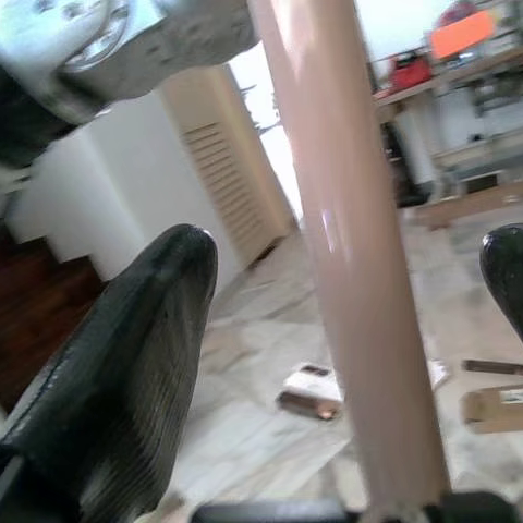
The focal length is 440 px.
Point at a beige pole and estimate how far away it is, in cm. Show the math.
Position in the image: (314, 49)
Endpoints: (311, 258), (400, 238)
Size in pixels = sqrt((400 - 311)**2 + (258 - 238)**2) = 91 px
Physical size ~ 1.7 cm
Depth = focal length * physical size / size in pixels = 440 * 1.7 / 91 = 8.2 cm
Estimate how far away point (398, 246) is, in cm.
8.0
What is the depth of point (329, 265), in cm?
8.0
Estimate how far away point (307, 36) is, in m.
0.078
